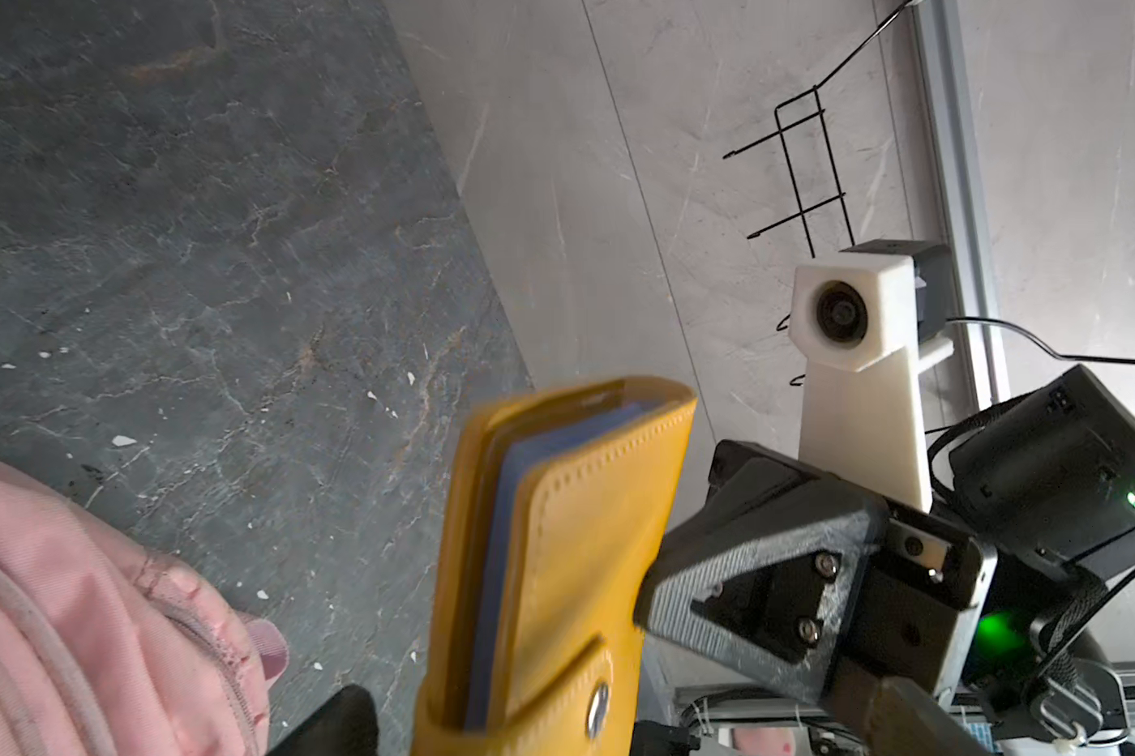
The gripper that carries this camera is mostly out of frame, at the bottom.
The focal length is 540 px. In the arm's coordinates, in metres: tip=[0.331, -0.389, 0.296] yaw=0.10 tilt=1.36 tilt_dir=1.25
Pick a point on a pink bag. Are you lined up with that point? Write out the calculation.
Pink bag: at (62, 707)
Where the gripper would land if lowered straight down: (574, 726)
Offset right in the picture ≈ 0.001 m
Offset up in the picture ≈ 0.019 m
Picture right, in the arm's axes = (cos(yaw), sin(yaw)) = (cos(0.10), sin(0.10)) = (0.995, 0.100)
Picture up, in the arm's axes = (-sin(yaw), cos(yaw)) = (-0.100, 0.995)
Move = offset right * picture right + offset up * picture up = 0.001 * (0.995, 0.100) + 0.019 * (-0.100, 0.995) = (-0.001, 0.019) m
New position = tip + move = (0.331, -0.389) + (-0.001, 0.019) = (0.330, -0.370) m
Distance to move = sqrt((-0.001)^2 + 0.019^2) = 0.019 m
Lined up (within 0.02 m)? 0.019 < 0.02, so yes
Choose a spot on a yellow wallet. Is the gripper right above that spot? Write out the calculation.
Yellow wallet: at (565, 461)
Where the gripper would land if lowered straight down: (574, 726)
Offset right in the picture ≈ -0.039 m
Offset up in the picture ≈ 0.025 m
Picture right, in the arm's axes = (cos(yaw), sin(yaw)) = (cos(0.10), sin(0.10)) = (0.995, 0.100)
Picture up, in the arm's axes = (-sin(yaw), cos(yaw)) = (-0.100, 0.995)
Move = offset right * picture right + offset up * picture up = -0.039 * (0.995, 0.100) + 0.025 * (-0.100, 0.995) = (-0.041, 0.021) m
New position = tip + move = (0.331, -0.389) + (-0.041, 0.021) = (0.290, -0.368) m
Distance to move = sqrt((-0.041)^2 + 0.021^2) = 0.046 m
Lined up (within 0.02 m)? 0.046 >= 0.02, so no
